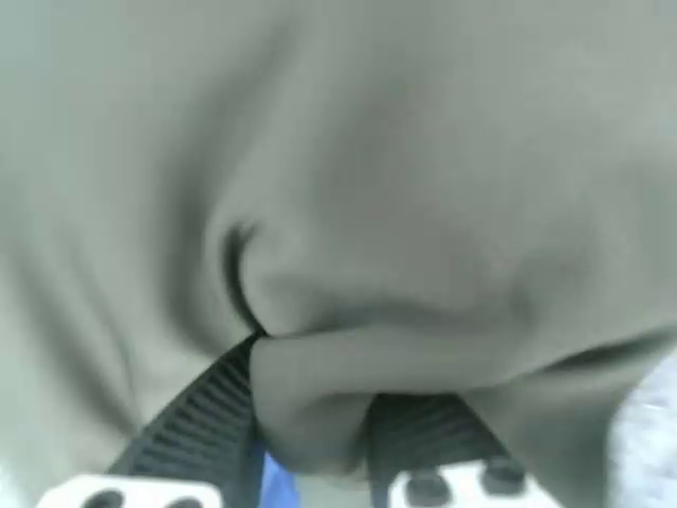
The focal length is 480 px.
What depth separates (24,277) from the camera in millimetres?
169

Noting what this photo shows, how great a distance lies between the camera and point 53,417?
0.612ft

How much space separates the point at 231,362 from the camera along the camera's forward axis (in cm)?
12.2

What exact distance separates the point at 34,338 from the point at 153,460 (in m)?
0.115

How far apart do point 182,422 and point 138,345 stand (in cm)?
8.2

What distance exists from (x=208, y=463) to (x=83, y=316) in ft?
0.348

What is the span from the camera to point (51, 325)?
0.175 meters

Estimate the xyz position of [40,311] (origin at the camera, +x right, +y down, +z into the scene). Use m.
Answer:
(-0.107, 0.020, 0.173)

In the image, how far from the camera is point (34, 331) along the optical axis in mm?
175

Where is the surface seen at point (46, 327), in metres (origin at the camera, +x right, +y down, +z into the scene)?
(-0.106, 0.026, 0.175)

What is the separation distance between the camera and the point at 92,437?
0.188 metres

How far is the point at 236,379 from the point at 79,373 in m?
0.097

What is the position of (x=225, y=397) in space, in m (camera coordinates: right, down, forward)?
(-0.026, 0.033, 0.111)

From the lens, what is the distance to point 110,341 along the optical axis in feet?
0.575

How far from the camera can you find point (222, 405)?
10.8 cm

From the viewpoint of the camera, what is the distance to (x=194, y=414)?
0.104 m
